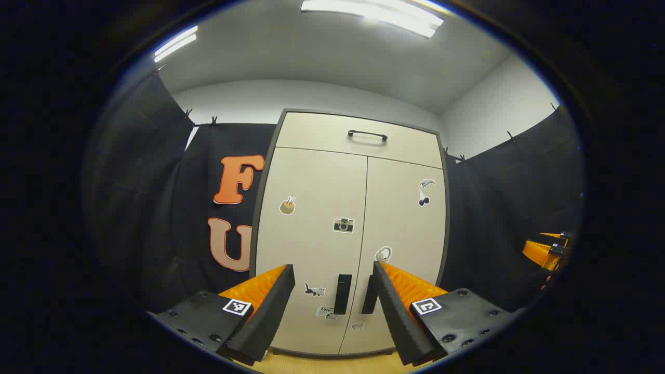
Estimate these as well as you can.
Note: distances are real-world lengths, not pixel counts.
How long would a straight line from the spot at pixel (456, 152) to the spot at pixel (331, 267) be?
About 2.068 meters.
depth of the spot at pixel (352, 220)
Maybe 0.390 meters.
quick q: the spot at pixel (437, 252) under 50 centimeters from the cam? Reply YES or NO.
YES
